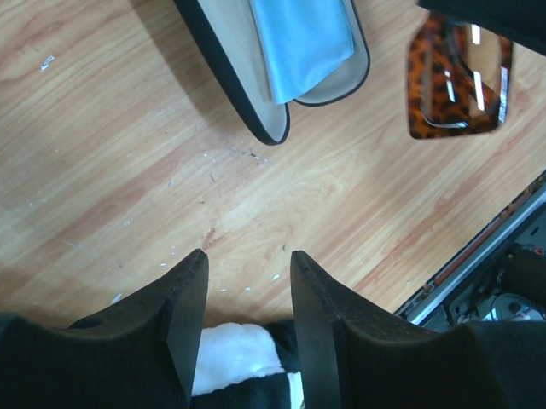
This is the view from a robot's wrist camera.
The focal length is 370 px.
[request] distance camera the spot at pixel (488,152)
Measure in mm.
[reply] ~399 mm.
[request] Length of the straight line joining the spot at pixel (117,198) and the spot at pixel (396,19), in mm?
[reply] ~253 mm.
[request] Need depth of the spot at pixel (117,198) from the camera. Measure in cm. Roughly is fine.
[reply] ~23 cm.
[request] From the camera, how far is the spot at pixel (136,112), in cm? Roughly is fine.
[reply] ~22 cm.
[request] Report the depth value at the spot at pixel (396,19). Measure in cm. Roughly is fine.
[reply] ~30 cm.
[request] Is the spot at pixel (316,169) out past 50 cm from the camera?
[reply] No.
